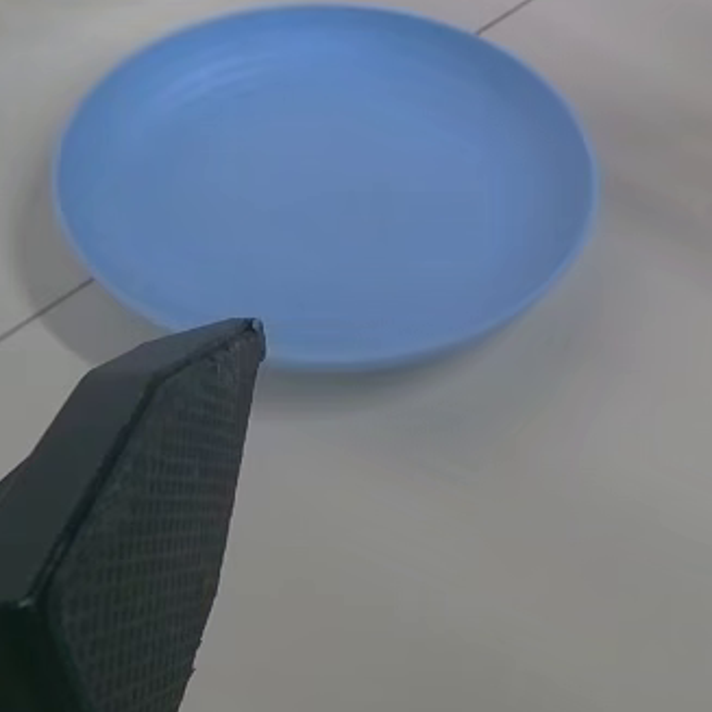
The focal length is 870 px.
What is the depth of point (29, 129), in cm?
32.6
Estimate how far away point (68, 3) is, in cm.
38.5
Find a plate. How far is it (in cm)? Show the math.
Pixel: (323, 179)
Endpoints: (55, 186), (597, 186)
Size in pixels = 597 - 55 = 542 px
Real size ≈ 18.4 cm
Distance = focal length · real size / size in pixels = 870 · 18.4 / 542 = 29.5 cm
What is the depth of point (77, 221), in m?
0.278
